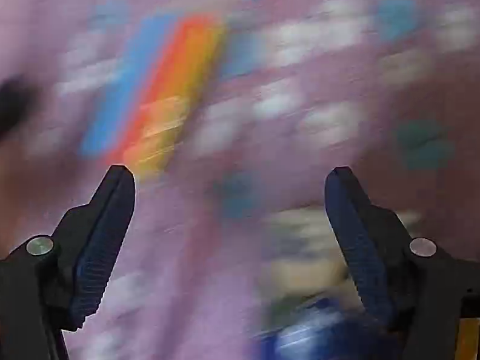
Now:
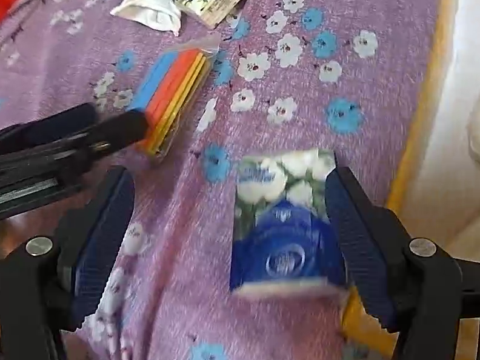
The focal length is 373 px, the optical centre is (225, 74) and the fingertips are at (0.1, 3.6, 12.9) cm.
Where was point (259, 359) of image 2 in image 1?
out of view
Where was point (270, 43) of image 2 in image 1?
[313, 6]
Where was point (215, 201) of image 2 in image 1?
[237, 253]
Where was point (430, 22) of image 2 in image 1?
out of view
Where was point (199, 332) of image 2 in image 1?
out of view
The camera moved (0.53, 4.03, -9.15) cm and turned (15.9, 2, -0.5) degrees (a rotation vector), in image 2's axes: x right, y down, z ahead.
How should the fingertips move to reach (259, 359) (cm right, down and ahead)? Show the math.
In image 1: out of view, so can't triangulate
Estimated depth ≈ 14.4 cm
Right of the camera ≈ 1.7 cm
Down from the camera ≈ 14.1 cm
Offset = (right, down, depth) - fingertips = (1.7, 14.1, 14.4) - (0.1, 3.6, 12.9) = (1.6, 10.5, 1.5) cm
Between the fingers? no
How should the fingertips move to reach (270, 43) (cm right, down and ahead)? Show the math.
In image 1: (313, 6)
Lens distortion: small
Without the rotation = (313, 6) rotated by (-15.9, -2, 0.5) degrees = (299, 111)
Disparity in y = 111 - 43 = 68 px
Pixels from centre = 111 - 74 = 37 px
Depth = (focal length × move down - pixels from centre × move ahead) / disparity = (373 × 4.03 - 37 × (-9.15)) / 68 = (1503.19 - (-338.55)) / 68 = 1841.74 / 68 = 27.1 cm
Right of the camera = (x - centre x) × depth / focal length = (270 - 225) × 27.1 / 373 = 3.3 cm
Down from the camera = (y - centre y) × depth / focal length = (43 - 74) × 27.1 / 373 = -2.3 cm
Offset = (right, down, depth) - fingertips = (3.3, -2.3, 27.1) - (0.1, 3.6, 12.9) = (3.2, -5.9, 14.2) cm
Between the fingers? no
